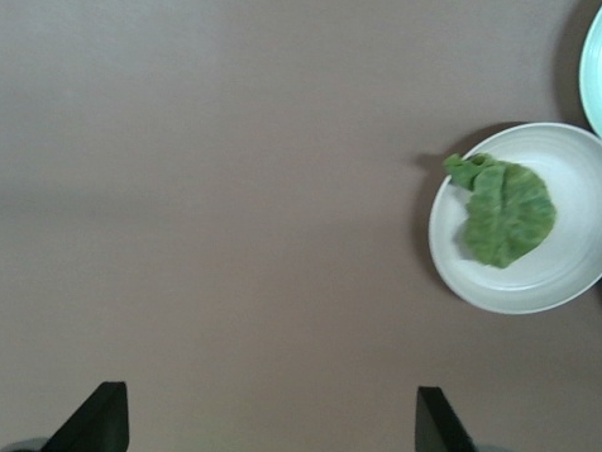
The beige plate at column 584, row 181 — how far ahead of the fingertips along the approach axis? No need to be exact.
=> 33 centimetres
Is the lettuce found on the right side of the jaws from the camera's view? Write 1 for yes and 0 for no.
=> 1
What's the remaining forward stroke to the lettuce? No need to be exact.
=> 33 centimetres
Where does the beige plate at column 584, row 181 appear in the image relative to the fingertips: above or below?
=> above
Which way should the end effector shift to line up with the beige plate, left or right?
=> right
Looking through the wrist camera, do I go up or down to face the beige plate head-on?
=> up
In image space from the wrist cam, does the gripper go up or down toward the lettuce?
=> up
